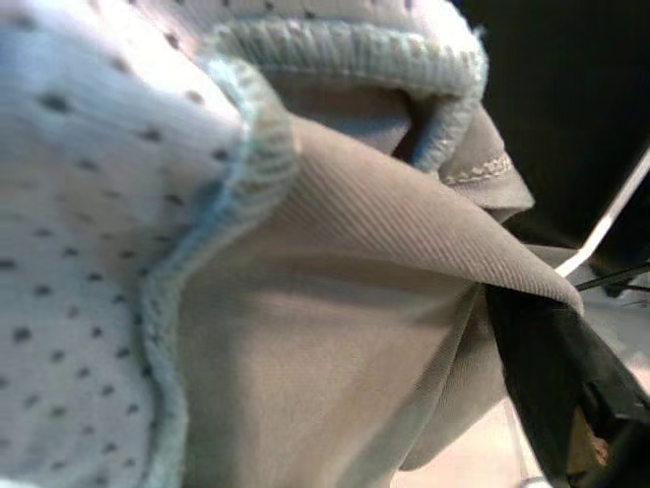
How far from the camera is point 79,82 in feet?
0.331
